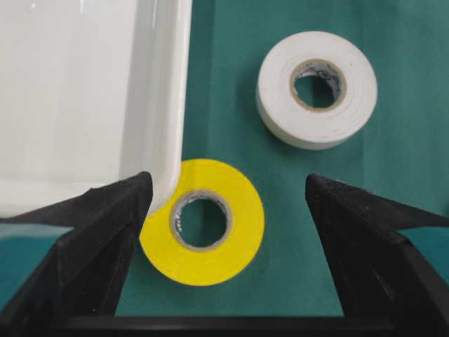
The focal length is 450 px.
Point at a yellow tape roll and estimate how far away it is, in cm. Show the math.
Position in the image: (206, 178)
Opposite edges: (172, 280), (241, 173)
Span in pixels = sqrt((241 - 172)^2 + (280 - 173)^2) = 127 px
Real span ≈ 7.3 cm
Depth = focal length * real span / span in pixels = 450 * 7.3 / 127 = 25.9 cm
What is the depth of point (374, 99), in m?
0.28
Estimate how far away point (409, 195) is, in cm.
28.8
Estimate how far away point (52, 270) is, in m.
0.09
